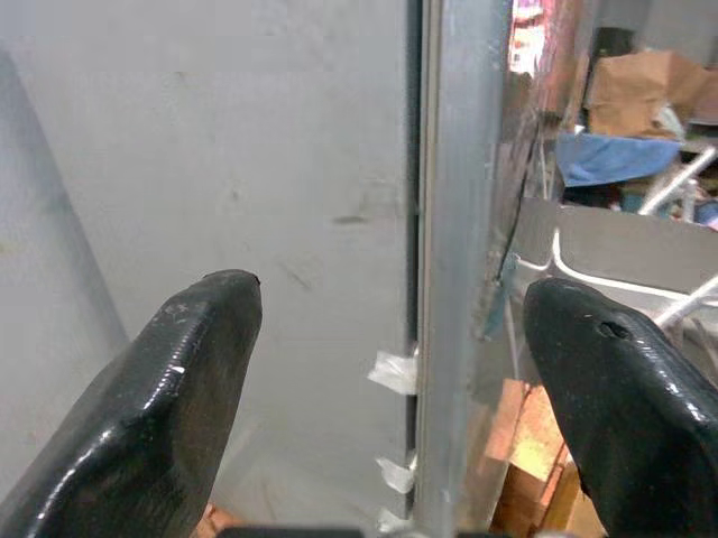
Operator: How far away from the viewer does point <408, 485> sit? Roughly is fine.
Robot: Point <408, 485> sits about 0.41 metres away.
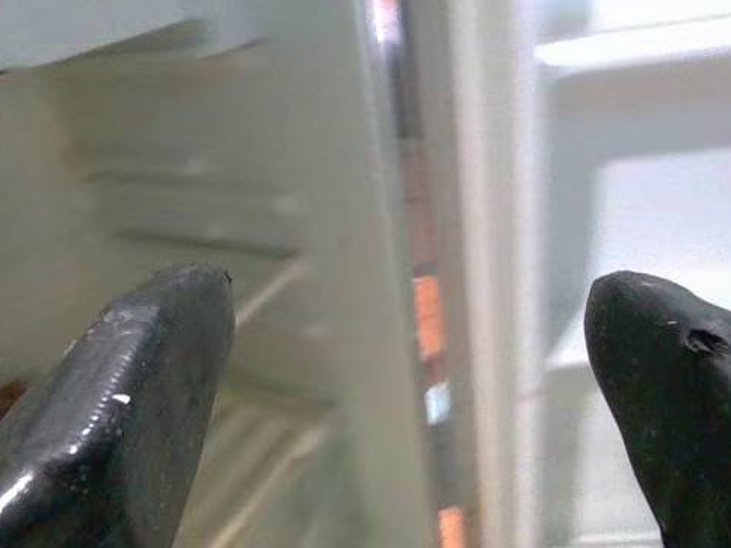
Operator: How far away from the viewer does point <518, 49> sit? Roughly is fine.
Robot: Point <518, 49> sits about 0.30 metres away.
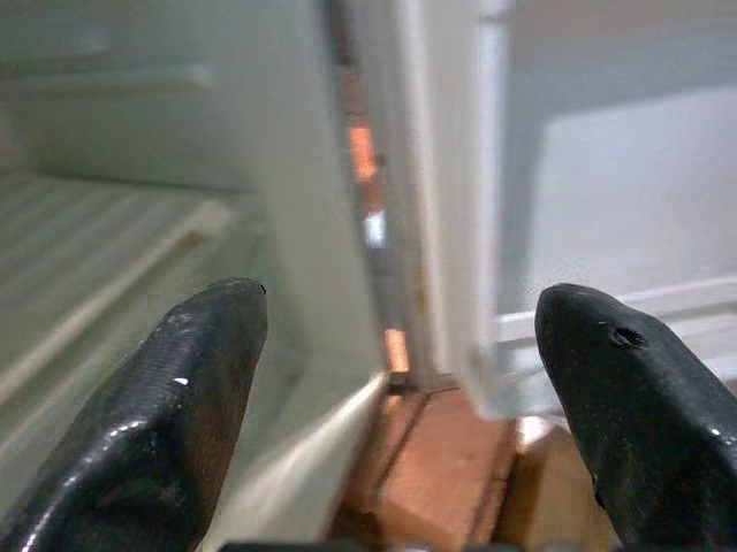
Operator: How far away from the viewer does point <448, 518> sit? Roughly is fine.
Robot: Point <448, 518> sits about 0.45 metres away.
